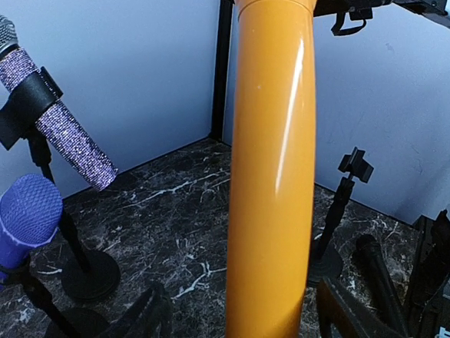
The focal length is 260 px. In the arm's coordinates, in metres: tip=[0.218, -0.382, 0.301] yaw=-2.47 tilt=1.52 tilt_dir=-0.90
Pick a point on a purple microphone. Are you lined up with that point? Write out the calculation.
Purple microphone: at (31, 205)
Where the gripper would land, going straight down: (245, 294)
Gap right in the picture ≈ -0.133 m
Gap up in the picture ≈ 0.042 m
Picture right, in the arm's axes = (cos(yaw), sin(yaw)) = (cos(-2.47), sin(-2.47)) = (-0.783, -0.622)
Picture up, in the arm's axes = (-sin(yaw), cos(yaw)) = (0.622, -0.783)
Move = gap right · picture right + gap up · picture up = -0.133 · (-0.783, -0.622) + 0.042 · (0.622, -0.783) = (0.130, 0.050) m
Target = tip + move = (0.218, -0.382) + (0.130, 0.050) = (0.348, -0.332) m
Distance to move = √(0.130² + 0.050²) = 0.139 m
Lined up (within 0.02 m)? 0.139 ≥ 0.02, so no
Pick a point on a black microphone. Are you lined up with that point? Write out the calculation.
Black microphone: at (378, 276)
Where the gripper would land, going straight down: (245, 294)
Gap right in the picture ≈ 0.266 m
Gap up in the picture ≈ 0.193 m
Picture right, in the arm's axes = (cos(yaw), sin(yaw)) = (cos(-2.47), sin(-2.47)) = (-0.783, -0.622)
Picture up, in the arm's axes = (-sin(yaw), cos(yaw)) = (0.622, -0.783)
Move = gap right · picture right + gap up · picture up = 0.266 · (-0.783, -0.622) + 0.193 · (0.622, -0.783) = (-0.088, -0.317) m
Target = tip + move = (0.218, -0.382) + (-0.088, -0.317) = (0.130, -0.699) m
Distance to move = √((-0.088)² + (-0.317)²) = 0.329 m
Lined up (within 0.02 m)? 0.329 ≥ 0.02, so no
